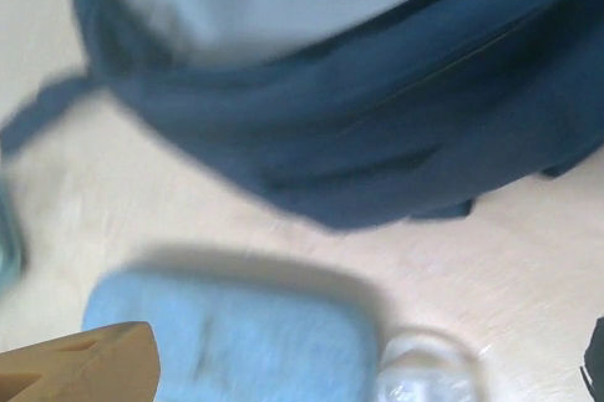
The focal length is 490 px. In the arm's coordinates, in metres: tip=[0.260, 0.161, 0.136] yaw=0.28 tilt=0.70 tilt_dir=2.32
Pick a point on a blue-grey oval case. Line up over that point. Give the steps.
Blue-grey oval case: pixel (233, 352)
Where the gripper would land: (482, 286)
Error right in the picture ≈ -0.102 m
Error up in the picture ≈ -0.029 m
Picture right, in the arm's axes = (cos(yaw), sin(yaw)) = (cos(0.28), sin(0.28)) = (0.961, 0.276)
Picture up, in the arm's axes = (-sin(yaw), cos(yaw)) = (-0.276, 0.961)
Move = error right × picture right + error up × picture up = -0.102 × (0.961, 0.276) + (-0.029) × (-0.276, 0.961) = (-0.090, -0.056) m
New position = tip + move = (0.260, 0.161) + (-0.090, -0.056) = (0.170, 0.105) m
Length of the move = √((-0.090)² + (-0.056)²) = 0.106 m
Lined up before the move (within 0.02 m)? 0.106 ≥ 0.02, so no
